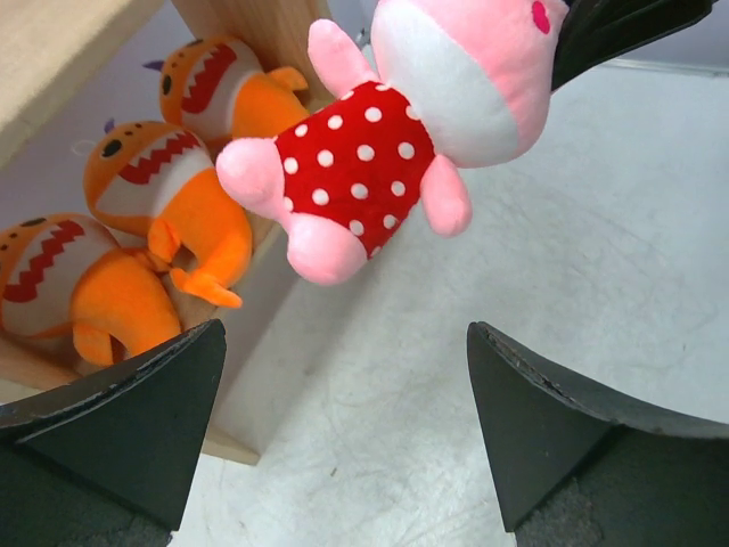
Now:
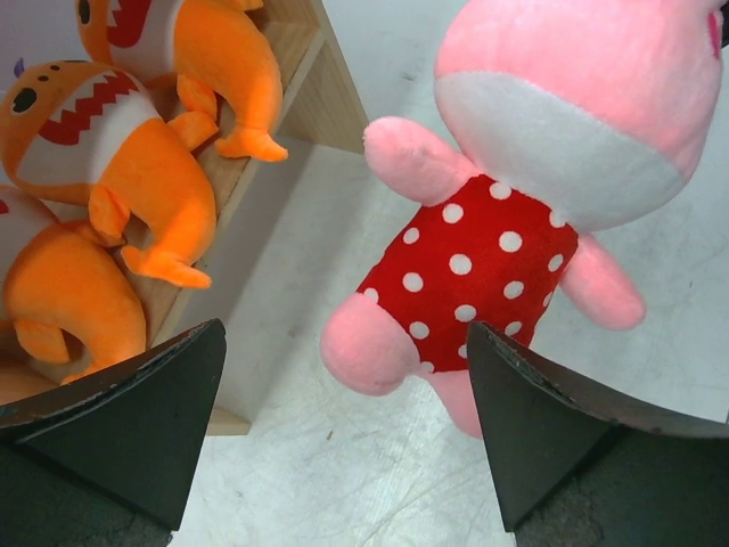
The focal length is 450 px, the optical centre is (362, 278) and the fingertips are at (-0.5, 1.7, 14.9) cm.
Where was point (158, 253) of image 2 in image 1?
[201, 275]
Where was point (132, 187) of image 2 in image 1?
[186, 221]
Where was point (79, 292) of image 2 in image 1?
[130, 304]
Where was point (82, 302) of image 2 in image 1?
[131, 313]
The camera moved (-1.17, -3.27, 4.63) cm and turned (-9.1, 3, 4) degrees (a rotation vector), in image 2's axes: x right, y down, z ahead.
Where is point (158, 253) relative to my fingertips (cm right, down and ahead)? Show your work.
In image 1: (201, 275)
Lens distortion: small
Corrected for the turn = (201, 275) rotated by (9.1, -3, -4) degrees = (169, 215)
Disparity in y = 215 − 253 = -38 px
Pixels from centre = 215 − 278 = -63 px
Depth = (focal length × move down − pixels from centre × move ahead) ÷ disparity = (450 × (-3.27) − (-63) × 4.63) ÷ (-38) = (-1471.5 − (-291.69)) ÷ (-38) = -1179.81 ÷ (-38) = 31.0 cm
Right of the camera = (x − centre x) × depth ÷ focal length = (158 − 362) × 31.0 ÷ 450 = -14.1 cm
Down from the camera = (y − centre y) × depth ÷ focal length = (253 − 278) × 31.0 ÷ 450 = -1.7 cm
Offset = (right, down, depth) − fingertips = (-14.1, -1.7, 31.0) − (-0.5, 1.7, 14.9) = (-13.6, -3.4, 16.1) cm
Between the fingers? no
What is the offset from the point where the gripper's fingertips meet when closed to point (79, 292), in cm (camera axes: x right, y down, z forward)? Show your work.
In image 1: (130, 304)
Lens distortion: small
Corrected for the turn = (130, 304) rotated by (9.1, -3, -4) degrees = (99, 250)
Disparity in y = 250 − 292 = -42 px
Pixels from centre = 250 − 278 = -28 px
Depth = (focal length × move down − pixels from centre × move ahead) ÷ disparity = (450 × (-3.27) − (-28) × 4.63) ÷ (-42) = (-1471.5 − (-129.64)) ÷ (-42) = -1341.86 ÷ (-42) = 31.9 cm
Right of the camera ≈ -20.4 cm
Down from the camera ≈ 1.0 cm
Offset = (right, down, depth) − fingertips = (-20.4, 1.0, 31.9) − (-0.5, 1.7, 14.9) = (-19.9, -0.7, 17.0) cm
Between the fingers? no
